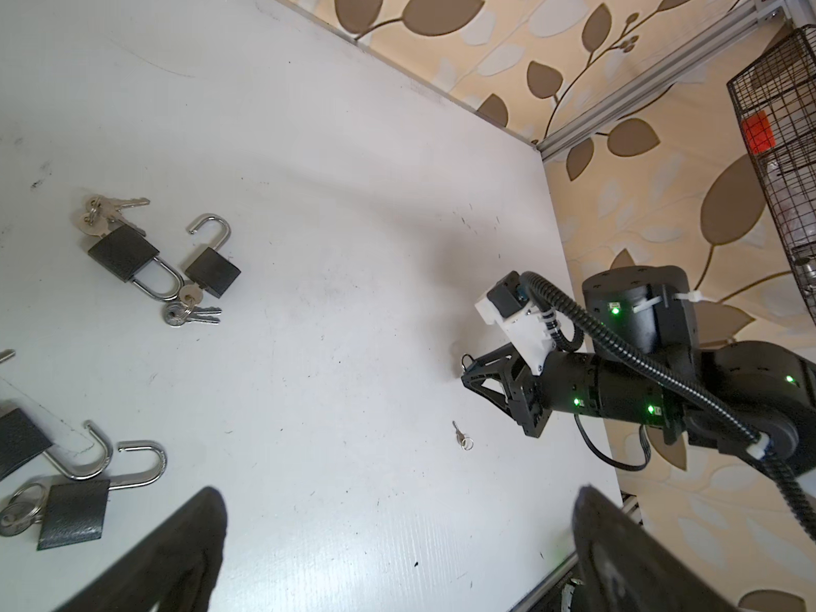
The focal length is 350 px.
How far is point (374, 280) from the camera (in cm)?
40.6
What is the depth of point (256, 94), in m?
0.368
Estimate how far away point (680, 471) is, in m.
0.637
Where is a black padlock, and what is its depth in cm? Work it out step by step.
Position in the image: (211, 270)
Edge pixels: (191, 279), (230, 231)
Size in pixels = √((230 - 191)² + (279 - 231)²) = 62 px
Physical size ≈ 5.6 cm
Depth = focal length × physical size / size in pixels = 350 × 5.6 / 62 = 31.6 cm
